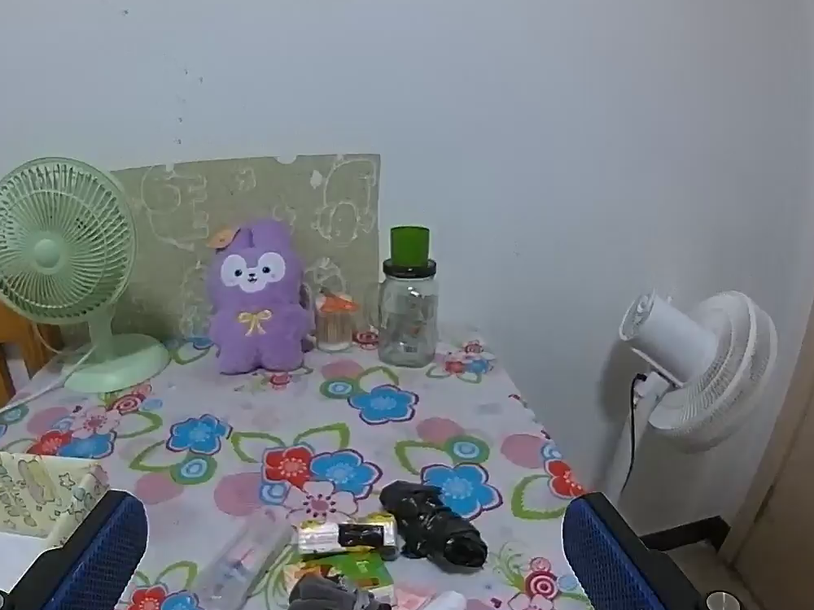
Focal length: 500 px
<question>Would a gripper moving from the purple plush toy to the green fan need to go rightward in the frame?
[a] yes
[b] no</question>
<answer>b</answer>
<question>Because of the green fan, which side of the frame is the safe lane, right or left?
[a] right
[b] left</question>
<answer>a</answer>
